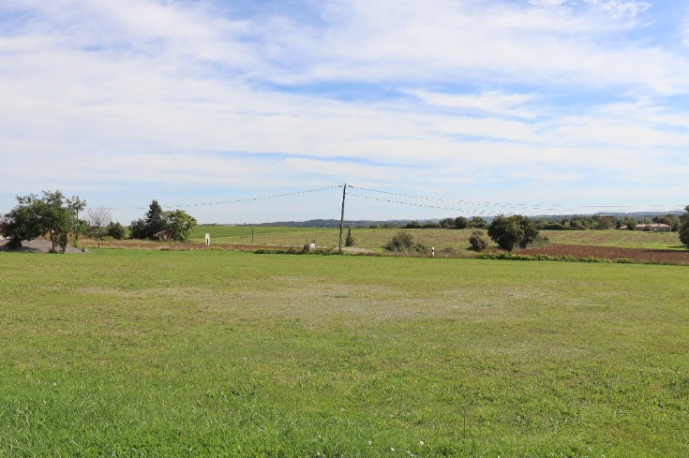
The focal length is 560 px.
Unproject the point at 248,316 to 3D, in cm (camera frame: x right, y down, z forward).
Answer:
(-249, 228, 1429)

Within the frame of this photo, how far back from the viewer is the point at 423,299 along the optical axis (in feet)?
63.4

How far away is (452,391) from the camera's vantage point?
7.25m

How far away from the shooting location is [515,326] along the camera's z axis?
1359cm

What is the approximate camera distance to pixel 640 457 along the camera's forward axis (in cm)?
459

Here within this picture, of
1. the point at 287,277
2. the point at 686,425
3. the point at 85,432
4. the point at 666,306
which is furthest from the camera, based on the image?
the point at 287,277

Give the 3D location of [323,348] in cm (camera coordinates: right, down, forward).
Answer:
(-38, 219, 1004)

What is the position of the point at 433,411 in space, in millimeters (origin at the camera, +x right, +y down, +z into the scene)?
(995, 2064, 6260)

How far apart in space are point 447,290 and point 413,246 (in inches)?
1669

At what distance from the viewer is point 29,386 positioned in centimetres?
598

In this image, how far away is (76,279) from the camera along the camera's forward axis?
22465 millimetres

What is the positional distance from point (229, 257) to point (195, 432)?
138 ft

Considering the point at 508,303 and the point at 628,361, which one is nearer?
the point at 628,361

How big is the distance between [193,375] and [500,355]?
17.6ft

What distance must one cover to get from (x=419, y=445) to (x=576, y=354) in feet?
22.0

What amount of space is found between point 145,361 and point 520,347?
22.4 feet

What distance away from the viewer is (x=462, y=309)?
1670 centimetres

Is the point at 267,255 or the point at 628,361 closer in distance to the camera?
the point at 628,361

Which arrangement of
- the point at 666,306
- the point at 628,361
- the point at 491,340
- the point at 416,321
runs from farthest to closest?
the point at 666,306 → the point at 416,321 → the point at 491,340 → the point at 628,361

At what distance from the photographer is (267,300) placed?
17952 mm

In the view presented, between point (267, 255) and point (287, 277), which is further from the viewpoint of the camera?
point (267, 255)

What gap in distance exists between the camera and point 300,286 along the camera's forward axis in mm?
23015

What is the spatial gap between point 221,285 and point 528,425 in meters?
17.8
